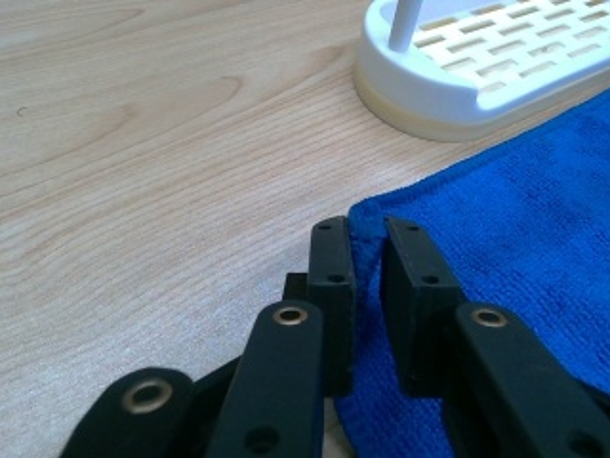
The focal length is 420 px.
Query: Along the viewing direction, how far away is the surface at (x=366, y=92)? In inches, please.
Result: 6.3 in
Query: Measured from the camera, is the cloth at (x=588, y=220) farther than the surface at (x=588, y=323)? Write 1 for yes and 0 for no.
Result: 1
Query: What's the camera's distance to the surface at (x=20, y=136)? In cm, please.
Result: 14.3 cm
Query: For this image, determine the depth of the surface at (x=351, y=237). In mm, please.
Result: 101 mm
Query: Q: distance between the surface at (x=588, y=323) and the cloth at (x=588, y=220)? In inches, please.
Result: 2.0 in
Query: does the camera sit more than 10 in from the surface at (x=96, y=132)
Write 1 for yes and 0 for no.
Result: 0
